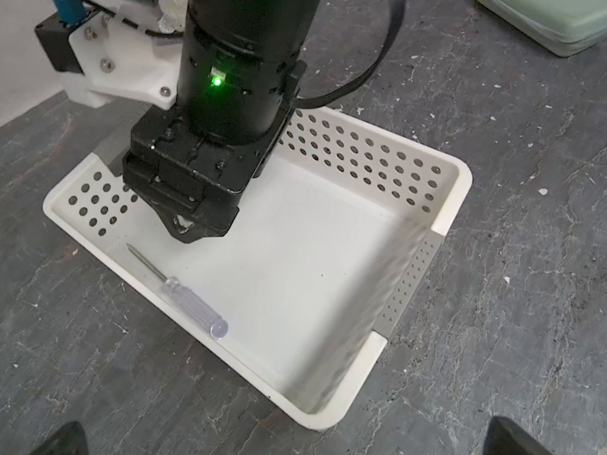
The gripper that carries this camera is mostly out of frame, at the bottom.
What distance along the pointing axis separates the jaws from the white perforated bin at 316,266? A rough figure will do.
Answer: 0.25 metres more.
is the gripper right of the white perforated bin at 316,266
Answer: no
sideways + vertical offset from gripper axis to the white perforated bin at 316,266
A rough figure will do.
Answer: It's 0.03 metres right and 0.11 metres down.
